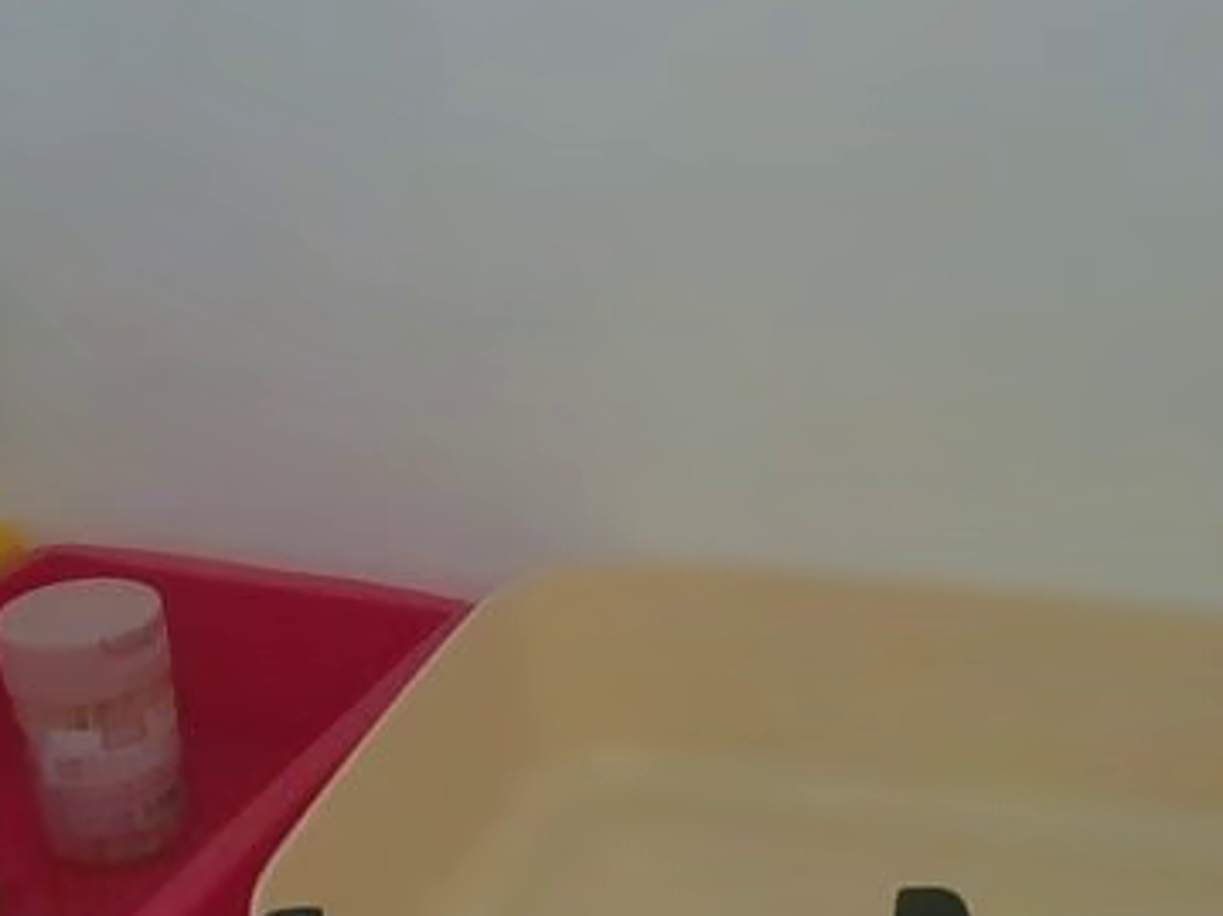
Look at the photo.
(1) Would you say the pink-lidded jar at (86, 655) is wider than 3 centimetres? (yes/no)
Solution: Yes
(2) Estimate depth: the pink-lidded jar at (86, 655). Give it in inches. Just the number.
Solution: 15.5
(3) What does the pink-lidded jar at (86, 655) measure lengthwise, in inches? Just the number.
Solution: 3.5
